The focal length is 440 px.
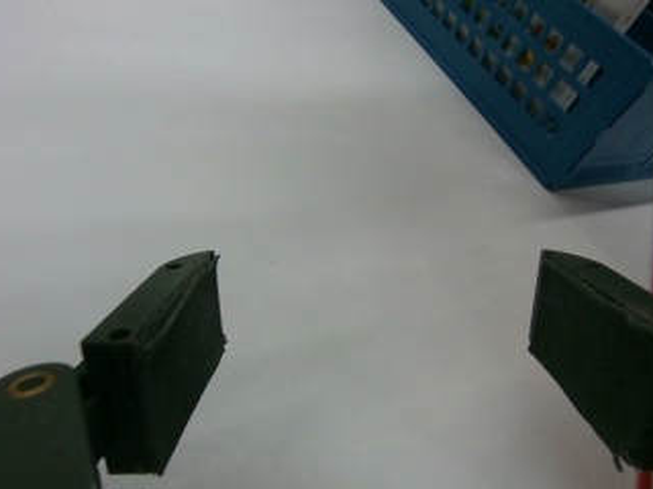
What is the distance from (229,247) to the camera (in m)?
0.181

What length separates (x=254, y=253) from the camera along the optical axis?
183mm

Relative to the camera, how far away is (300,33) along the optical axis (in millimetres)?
314

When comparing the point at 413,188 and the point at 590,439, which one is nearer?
the point at 590,439

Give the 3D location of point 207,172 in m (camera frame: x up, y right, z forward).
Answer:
(0.033, -0.054, 0.203)

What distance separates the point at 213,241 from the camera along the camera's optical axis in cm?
18.1

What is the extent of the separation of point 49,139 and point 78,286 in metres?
0.075

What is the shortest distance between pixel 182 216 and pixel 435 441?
13.0 cm

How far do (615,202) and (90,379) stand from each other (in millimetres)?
338

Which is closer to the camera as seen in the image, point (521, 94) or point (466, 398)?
point (466, 398)

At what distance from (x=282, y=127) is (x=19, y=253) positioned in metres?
0.136

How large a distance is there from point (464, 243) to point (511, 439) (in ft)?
0.314

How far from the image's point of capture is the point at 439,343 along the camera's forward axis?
0.596ft

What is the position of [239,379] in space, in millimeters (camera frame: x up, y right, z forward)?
(-45, -29, 149)

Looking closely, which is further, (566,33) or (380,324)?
(566,33)

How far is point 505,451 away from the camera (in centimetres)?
16.0

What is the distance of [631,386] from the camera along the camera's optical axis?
0.064 meters

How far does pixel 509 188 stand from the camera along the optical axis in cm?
27.1

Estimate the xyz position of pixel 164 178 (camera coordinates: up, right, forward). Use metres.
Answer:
(0.029, -0.070, 0.194)

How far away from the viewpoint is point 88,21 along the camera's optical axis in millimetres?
248

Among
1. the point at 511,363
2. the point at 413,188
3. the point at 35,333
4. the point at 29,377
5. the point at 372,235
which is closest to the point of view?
the point at 29,377

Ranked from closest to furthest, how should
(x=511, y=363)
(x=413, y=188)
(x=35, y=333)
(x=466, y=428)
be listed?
(x=35, y=333) < (x=466, y=428) < (x=511, y=363) < (x=413, y=188)

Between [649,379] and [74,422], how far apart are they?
0.247 ft
